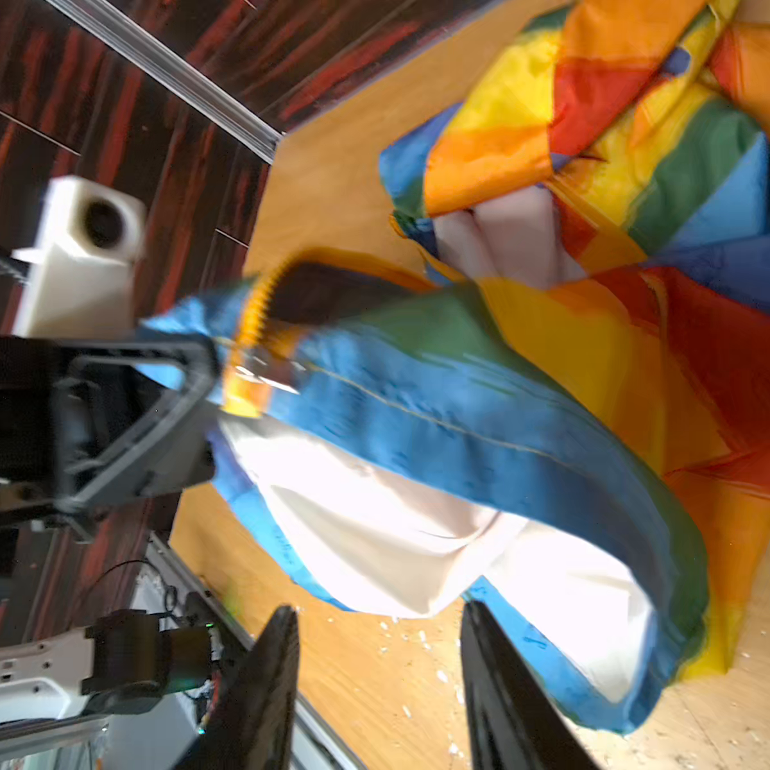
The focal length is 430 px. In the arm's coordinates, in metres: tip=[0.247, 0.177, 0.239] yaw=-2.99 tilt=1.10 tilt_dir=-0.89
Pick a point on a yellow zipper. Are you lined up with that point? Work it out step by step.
Yellow zipper: pixel (255, 307)
Where the gripper would land if lowered straight down: (652, 596)
Error right in the picture ≈ -0.043 m
Error up in the picture ≈ 0.091 m
Picture right, in the arm's axes = (cos(yaw), sin(yaw)) = (cos(-2.99), sin(-2.99)) = (-0.989, -0.151)
Picture up, in the arm's axes = (-sin(yaw), cos(yaw)) = (0.151, -0.989)
Move = error right · picture right + error up · picture up = -0.043 · (-0.989, -0.151) + 0.091 · (0.151, -0.989) = (0.056, -0.084) m
Goal = tip + move = (0.247, 0.177) + (0.056, -0.084) = (0.303, 0.093) m
Distance to move = √(0.056² + (-0.084)²) = 0.101 m
Lined up (within 0.02 m)? 0.101 ≥ 0.02, so no
